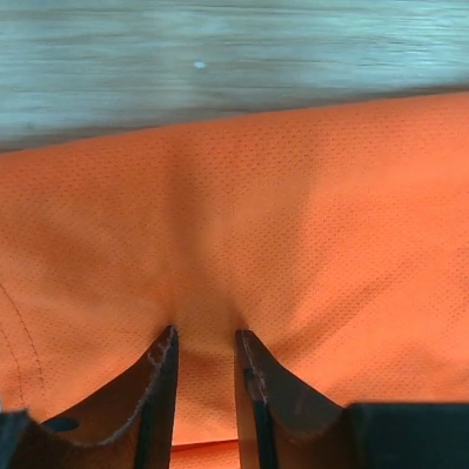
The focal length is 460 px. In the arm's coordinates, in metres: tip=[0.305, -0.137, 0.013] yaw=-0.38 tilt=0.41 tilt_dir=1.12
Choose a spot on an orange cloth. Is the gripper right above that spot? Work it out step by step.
Orange cloth: pixel (401, 245)
Going straight down, the gripper lands at: (208, 340)
Error right in the image ≈ 0.057 m
Error up in the image ≈ 0.033 m
Image right, in the arm's axes = (cos(yaw), sin(yaw)) = (cos(-0.38), sin(-0.38)) = (0.929, -0.371)
Image up, in the arm's axes = (-sin(yaw), cos(yaw)) = (0.371, 0.929)
Move = error right * image right + error up * image up = 0.057 * (0.929, -0.371) + 0.033 * (0.371, 0.929) = (0.065, 0.010) m
Target = tip + move = (0.305, -0.137) + (0.065, 0.010) = (0.370, -0.127) m
Distance to move = sqrt(0.065^2 + 0.010^2) = 0.066 m
Lined up (within 0.02 m)? 0.066 >= 0.02, so no
